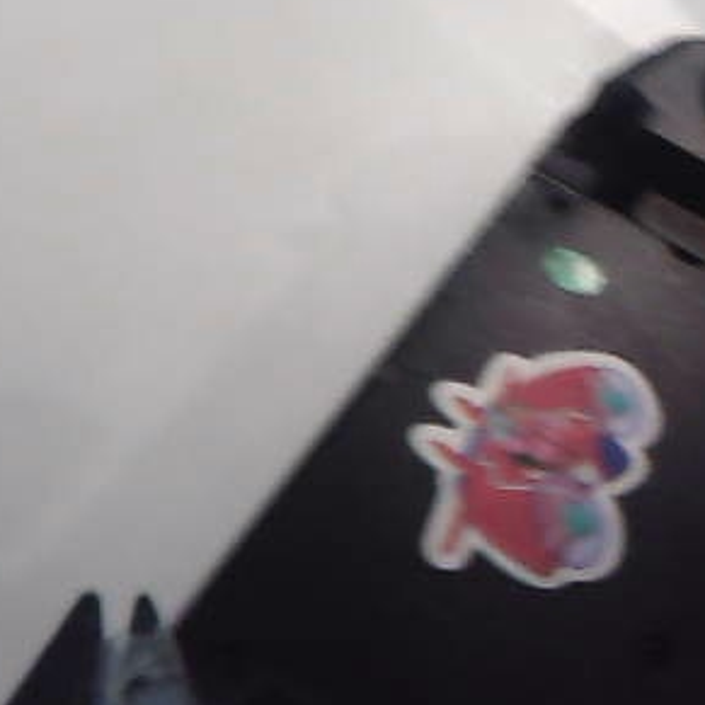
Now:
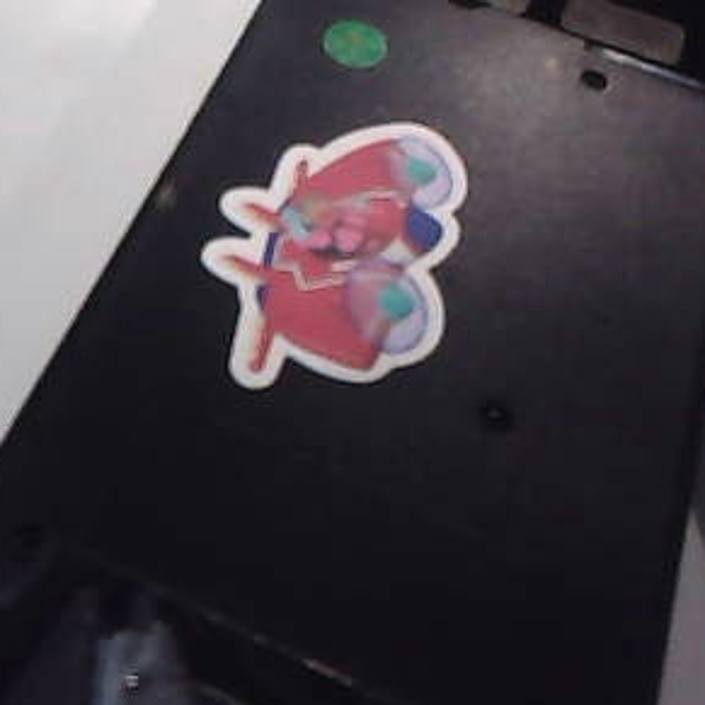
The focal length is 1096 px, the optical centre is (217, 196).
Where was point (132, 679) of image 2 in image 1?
on the gripper
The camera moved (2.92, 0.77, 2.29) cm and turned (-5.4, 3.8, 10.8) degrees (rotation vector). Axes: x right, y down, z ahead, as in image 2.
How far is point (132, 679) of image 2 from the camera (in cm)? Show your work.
Match in image 1: it moves with the camera, so can't triangulate
Depth by eye ≈ 8.3 cm
